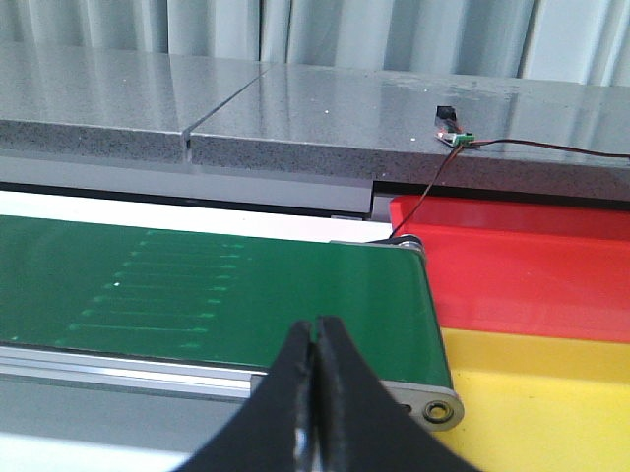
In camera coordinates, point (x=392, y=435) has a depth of 6.8 centimeters.
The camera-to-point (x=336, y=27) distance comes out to 114.2 centimeters.
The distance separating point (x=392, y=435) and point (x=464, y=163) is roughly 51.6 centimeters.
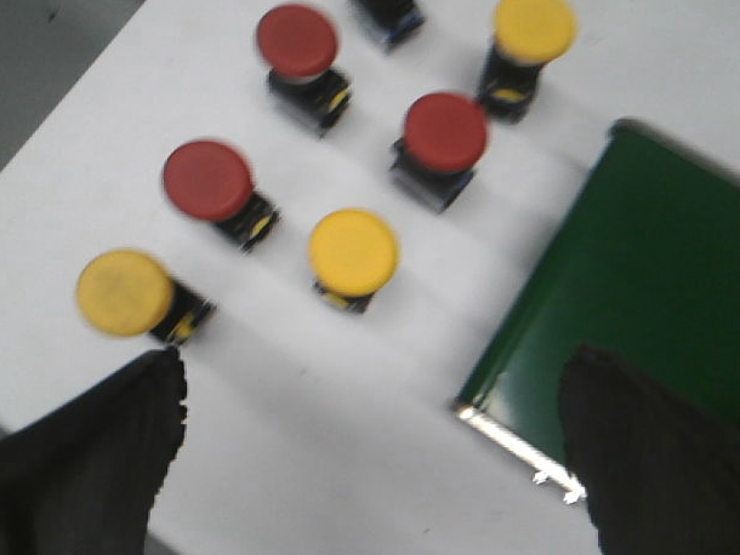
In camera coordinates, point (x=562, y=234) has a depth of 26.0 centimeters.
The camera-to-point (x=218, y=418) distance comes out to 30.8 centimeters.
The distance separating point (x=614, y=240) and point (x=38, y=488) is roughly 23.5 centimeters.
